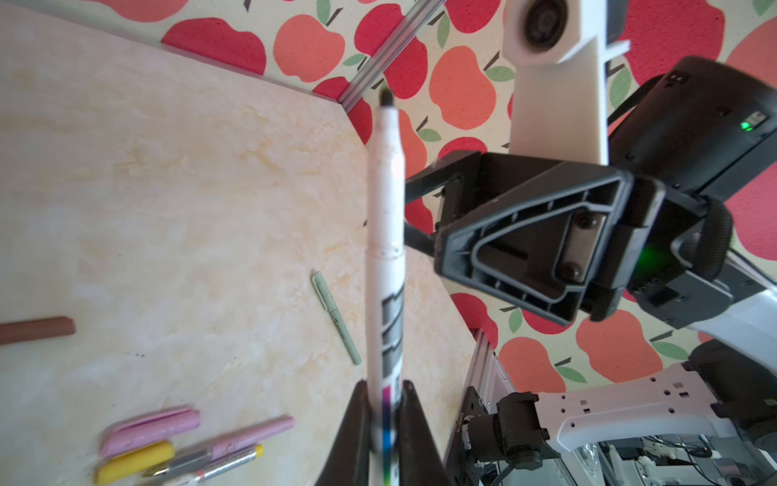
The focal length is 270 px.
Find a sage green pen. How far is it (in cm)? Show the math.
Position in the image: (319, 284)
Edge pixels: (314, 274), (357, 364)
Span in the image = sqrt((357 - 314)^2 + (364 - 274)^2) = 100 px
Actual span ≈ 13.6 cm
Depth = focal length * actual span / span in the image = 270 * 13.6 / 100 = 36.7 cm
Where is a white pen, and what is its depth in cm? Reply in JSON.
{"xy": [384, 292], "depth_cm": 6.5}
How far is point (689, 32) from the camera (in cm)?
48.0
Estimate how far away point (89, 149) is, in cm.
26.8
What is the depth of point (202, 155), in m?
0.357
